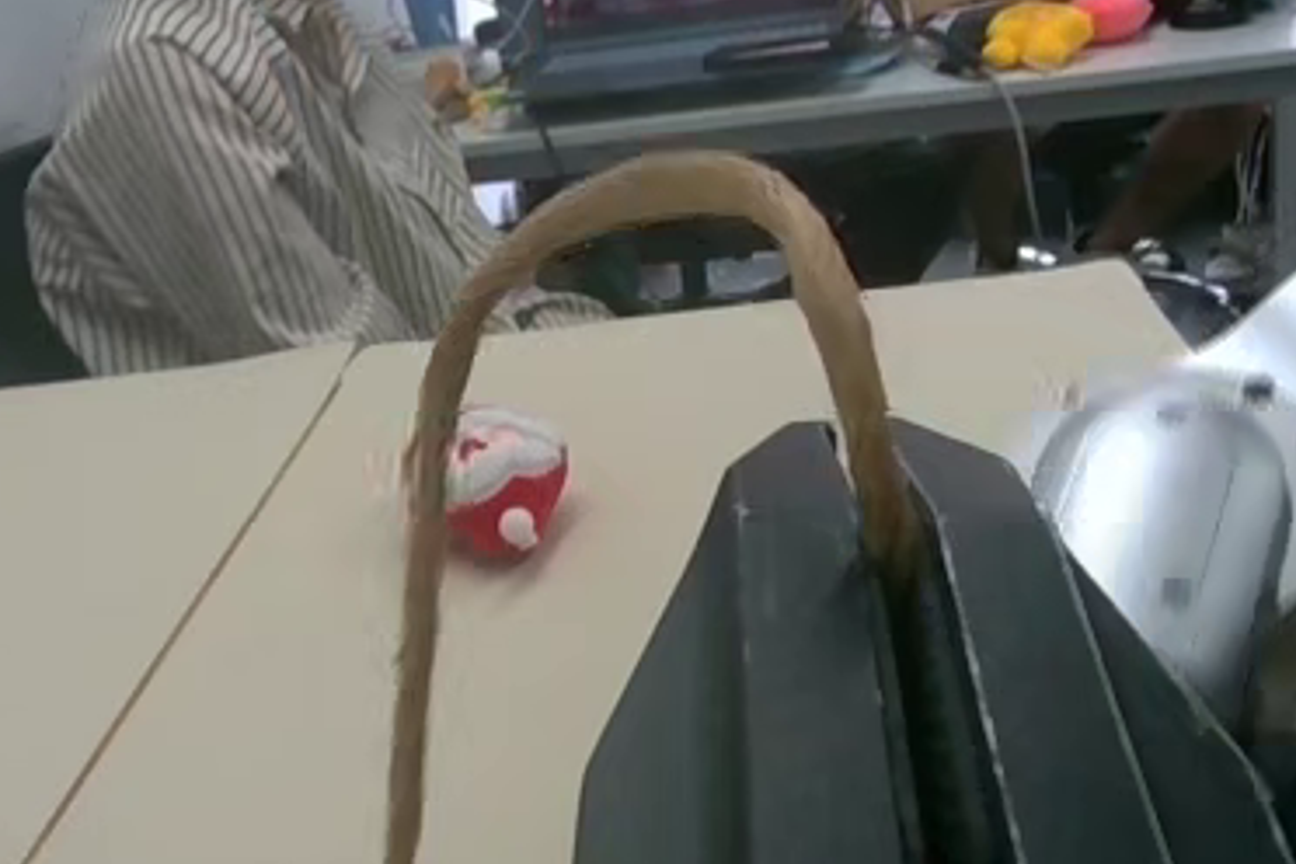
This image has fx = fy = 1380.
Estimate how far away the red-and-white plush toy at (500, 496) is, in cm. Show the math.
Actual span ~ 5.8 cm
Endpoints: (484, 557), (522, 415)
Span in the image = sqrt((522 - 484)**2 + (557 - 415)**2) = 147 px
Depth = focal length * actual span / span in the image = 1380 * 5.8 / 147 = 54.4 cm
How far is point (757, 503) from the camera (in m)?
0.078
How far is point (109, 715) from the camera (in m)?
0.475
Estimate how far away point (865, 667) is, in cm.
6.7
